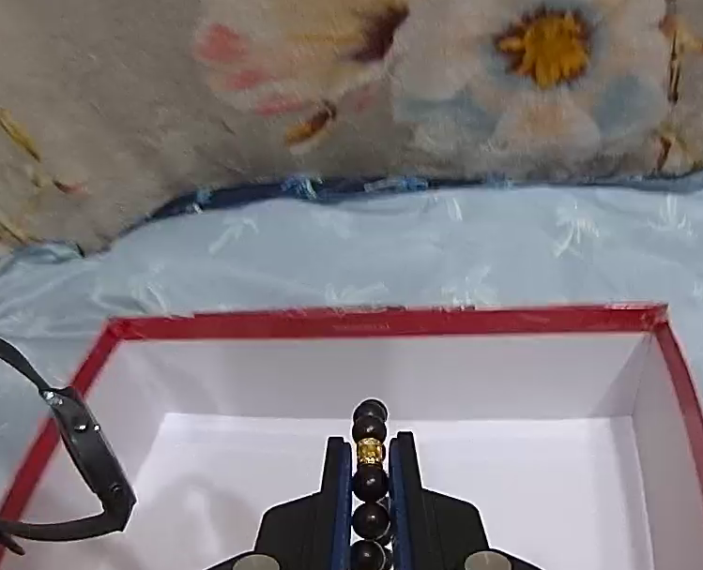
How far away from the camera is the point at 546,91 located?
401 millimetres

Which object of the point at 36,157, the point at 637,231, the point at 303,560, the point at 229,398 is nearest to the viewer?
the point at 303,560

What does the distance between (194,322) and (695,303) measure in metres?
0.33

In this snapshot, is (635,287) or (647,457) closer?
(647,457)

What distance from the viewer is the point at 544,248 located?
39.7 cm

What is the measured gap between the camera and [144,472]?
14.00 inches

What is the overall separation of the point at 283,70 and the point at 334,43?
46 millimetres

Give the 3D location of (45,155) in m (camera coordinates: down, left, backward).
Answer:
(-0.129, 0.299, -0.503)

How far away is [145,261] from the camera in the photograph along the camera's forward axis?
48.6 cm

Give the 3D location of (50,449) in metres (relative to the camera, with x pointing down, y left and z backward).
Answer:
(0.088, 0.166, -0.280)

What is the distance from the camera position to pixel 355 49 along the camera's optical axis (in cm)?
40.0

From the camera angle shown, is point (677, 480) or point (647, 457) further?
point (647, 457)

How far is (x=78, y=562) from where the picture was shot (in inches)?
11.14

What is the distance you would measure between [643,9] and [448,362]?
27.8 cm

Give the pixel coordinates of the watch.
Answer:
(78, 453)

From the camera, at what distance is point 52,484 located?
0.28 metres

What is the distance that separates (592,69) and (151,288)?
1.269ft

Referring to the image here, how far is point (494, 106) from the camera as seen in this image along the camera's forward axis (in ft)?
1.39
